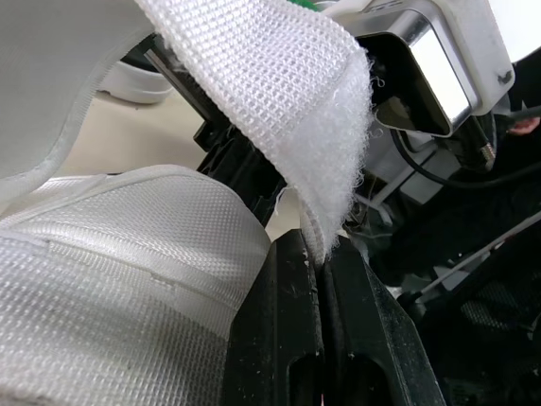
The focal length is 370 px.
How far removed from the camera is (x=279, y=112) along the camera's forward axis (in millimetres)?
64

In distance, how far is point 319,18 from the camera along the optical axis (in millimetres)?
75

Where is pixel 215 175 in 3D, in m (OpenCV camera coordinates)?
(-0.020, -0.010, 0.134)

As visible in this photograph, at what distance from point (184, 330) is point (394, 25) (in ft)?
0.30

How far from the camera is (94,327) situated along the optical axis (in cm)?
6.5

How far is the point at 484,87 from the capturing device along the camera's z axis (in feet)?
0.35

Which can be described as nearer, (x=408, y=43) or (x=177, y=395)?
(x=177, y=395)

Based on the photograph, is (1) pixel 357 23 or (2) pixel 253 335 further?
(1) pixel 357 23

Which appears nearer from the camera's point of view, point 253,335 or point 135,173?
point 253,335

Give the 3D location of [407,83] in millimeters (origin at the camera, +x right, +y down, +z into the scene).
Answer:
(41, -36, 111)

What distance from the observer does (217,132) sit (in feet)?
0.54

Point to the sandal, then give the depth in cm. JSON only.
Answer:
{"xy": [112, 270], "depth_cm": 7.5}

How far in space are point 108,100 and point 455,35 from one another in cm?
21.8

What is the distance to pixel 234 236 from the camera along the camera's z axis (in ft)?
0.34

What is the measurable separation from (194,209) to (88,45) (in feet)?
0.16

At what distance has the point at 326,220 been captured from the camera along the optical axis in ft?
0.25

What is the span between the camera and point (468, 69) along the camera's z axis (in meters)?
0.10
